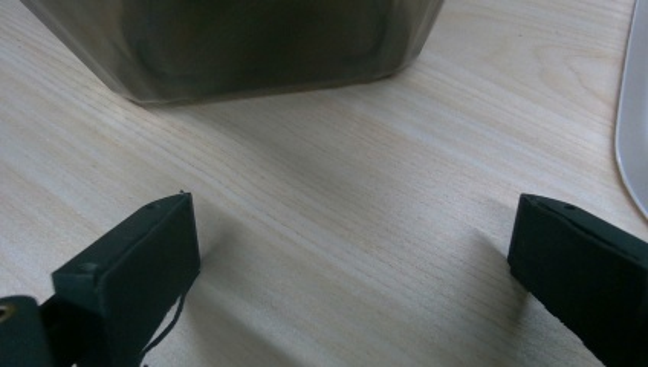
1. What's the distance to point column 57, row 60 from the camera position?
5.4 inches.
2. Give me the range from the camera to point column 269, row 156.
4.5 inches.
3. What is the true 3D distance from point column 269, row 156 to point column 23, row 253?
3.1 inches.
4. Roughly how far is point column 303, row 236 from point column 127, row 58 in the actual scene?
2.9 inches.
5. Estimate the camera's range to point column 392, row 182.
4.3 inches.
6. What depth would a depth sensor at the camera report for point column 127, row 58?
3.9 inches.
7. Tell me if point column 476, row 120 is nearer to the camera than 3 inches. (yes/no)
No.
